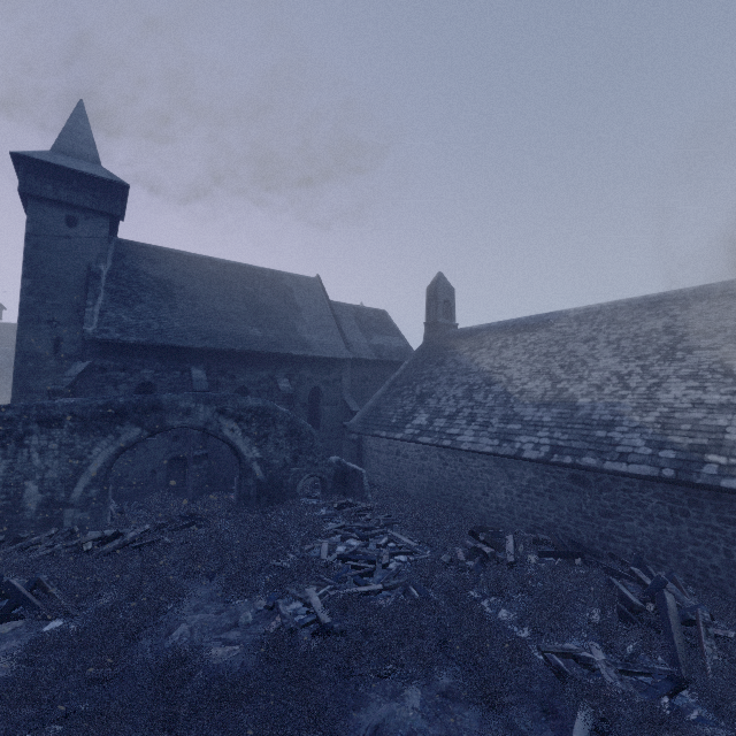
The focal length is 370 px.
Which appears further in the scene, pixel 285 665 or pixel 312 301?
pixel 312 301

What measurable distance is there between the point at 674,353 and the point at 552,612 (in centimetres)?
952

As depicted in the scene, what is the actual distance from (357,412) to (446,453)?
25.3ft

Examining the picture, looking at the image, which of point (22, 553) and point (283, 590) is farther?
point (22, 553)

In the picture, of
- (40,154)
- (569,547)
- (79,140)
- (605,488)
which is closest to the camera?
(605,488)

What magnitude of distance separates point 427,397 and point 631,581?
11236mm

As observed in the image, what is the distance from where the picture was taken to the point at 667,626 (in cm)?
715

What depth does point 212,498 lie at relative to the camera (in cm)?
1633

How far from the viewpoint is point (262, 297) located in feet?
74.6

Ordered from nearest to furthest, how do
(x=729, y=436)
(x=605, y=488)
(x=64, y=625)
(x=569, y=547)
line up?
(x=64, y=625) < (x=729, y=436) < (x=605, y=488) < (x=569, y=547)

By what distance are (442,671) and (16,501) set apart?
13042 millimetres

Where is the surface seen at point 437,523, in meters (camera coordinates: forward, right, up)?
(13.55, 2.56, -5.74)

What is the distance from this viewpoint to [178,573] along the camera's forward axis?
9.69 metres

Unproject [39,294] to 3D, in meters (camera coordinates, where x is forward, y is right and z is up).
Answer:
(16.72, -14.92, 3.32)

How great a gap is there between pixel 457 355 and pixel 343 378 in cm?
706

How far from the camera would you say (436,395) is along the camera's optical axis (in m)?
18.6

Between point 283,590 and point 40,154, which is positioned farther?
point 40,154

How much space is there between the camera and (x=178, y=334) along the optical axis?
17.9 meters

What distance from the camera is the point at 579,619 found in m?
7.49

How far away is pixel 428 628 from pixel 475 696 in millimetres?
1579

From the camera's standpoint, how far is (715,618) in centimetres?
757

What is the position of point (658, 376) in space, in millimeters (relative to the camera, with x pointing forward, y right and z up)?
(11758, 9278, -276)

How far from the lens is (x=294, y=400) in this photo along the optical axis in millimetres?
20969
